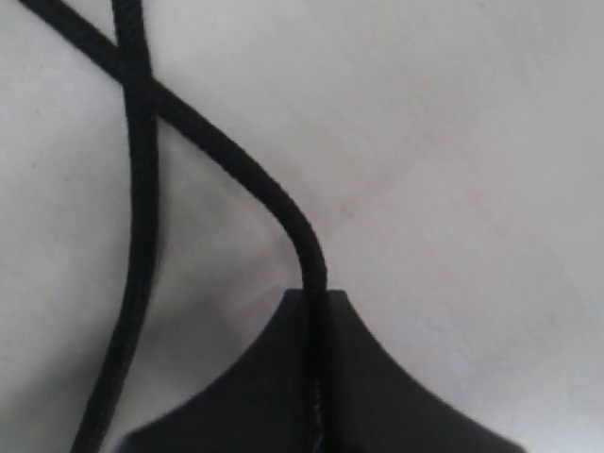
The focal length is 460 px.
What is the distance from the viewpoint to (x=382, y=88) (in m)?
0.139

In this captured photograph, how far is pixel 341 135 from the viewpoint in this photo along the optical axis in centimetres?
13.7

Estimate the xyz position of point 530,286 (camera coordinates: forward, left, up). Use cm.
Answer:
(16.9, -8.3, -2.9)

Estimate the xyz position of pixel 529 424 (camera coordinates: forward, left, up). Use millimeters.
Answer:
(179, -87, -83)

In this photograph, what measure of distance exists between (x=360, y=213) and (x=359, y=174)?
0.012 meters

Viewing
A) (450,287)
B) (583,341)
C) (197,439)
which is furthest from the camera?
(583,341)

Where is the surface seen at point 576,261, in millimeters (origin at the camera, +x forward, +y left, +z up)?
(174, -102, -21)

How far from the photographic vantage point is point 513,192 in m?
0.160

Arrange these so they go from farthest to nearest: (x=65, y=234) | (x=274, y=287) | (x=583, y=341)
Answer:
1. (x=583, y=341)
2. (x=274, y=287)
3. (x=65, y=234)

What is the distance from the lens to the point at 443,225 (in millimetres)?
153

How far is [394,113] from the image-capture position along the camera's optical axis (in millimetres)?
141

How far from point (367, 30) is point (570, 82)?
79mm

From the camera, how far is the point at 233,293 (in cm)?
13.3

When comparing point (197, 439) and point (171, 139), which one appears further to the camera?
point (171, 139)

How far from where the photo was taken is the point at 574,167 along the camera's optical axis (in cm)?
16.7

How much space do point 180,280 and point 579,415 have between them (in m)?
0.169

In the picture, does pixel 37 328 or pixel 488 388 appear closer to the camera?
pixel 37 328

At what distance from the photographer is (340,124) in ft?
0.446

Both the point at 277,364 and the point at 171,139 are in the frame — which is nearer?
the point at 277,364

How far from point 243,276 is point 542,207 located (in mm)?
108

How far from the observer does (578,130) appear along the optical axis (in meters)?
0.166

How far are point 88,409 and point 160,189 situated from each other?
0.061 m

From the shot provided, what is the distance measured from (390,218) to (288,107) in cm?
4.7
